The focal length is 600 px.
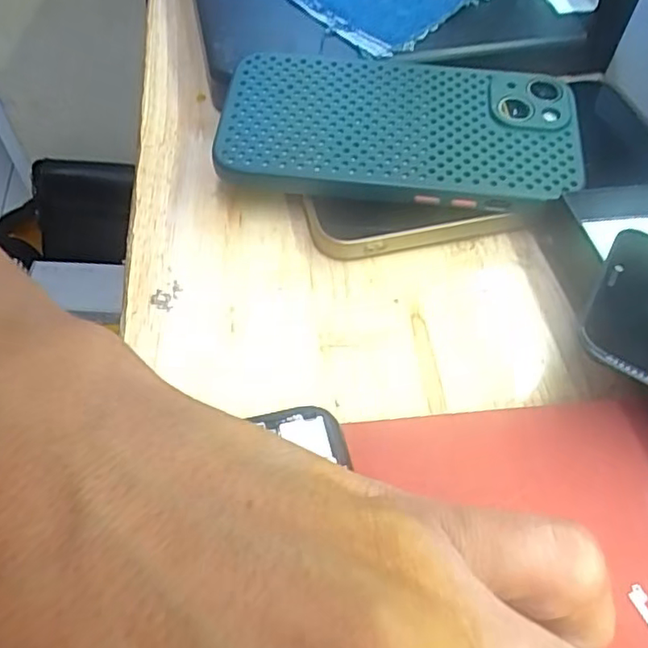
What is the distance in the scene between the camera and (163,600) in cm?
8.3

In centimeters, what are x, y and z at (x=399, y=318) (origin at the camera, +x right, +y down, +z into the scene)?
(2.8, -0.2, 22.4)

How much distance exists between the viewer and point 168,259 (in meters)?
0.241

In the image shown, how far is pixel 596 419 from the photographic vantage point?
192 mm

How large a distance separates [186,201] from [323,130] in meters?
0.067

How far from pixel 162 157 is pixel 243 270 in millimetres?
77

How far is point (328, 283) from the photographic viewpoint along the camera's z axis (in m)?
0.236

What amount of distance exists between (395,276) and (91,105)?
3.062ft

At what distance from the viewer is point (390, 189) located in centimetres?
23.4

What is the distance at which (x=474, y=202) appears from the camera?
0.761 feet

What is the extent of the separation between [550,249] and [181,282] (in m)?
0.151

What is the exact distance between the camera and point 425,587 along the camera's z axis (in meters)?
0.092

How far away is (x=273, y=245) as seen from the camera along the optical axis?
9.66 inches

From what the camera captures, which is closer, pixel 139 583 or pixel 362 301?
pixel 139 583

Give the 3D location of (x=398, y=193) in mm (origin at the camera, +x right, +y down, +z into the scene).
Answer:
(29, -51, 235)

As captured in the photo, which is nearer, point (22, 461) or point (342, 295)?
point (22, 461)

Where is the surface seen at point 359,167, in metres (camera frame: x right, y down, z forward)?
(0.014, -0.061, 0.235)

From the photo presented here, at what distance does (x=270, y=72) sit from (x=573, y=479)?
200 mm

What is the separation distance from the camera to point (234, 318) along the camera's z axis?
0.743 feet

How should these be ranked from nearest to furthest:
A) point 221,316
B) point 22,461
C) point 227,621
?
point 227,621 → point 22,461 → point 221,316

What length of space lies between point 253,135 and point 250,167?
0.050ft

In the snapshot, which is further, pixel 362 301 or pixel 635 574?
pixel 362 301

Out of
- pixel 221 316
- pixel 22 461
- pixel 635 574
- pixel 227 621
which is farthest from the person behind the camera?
pixel 221 316
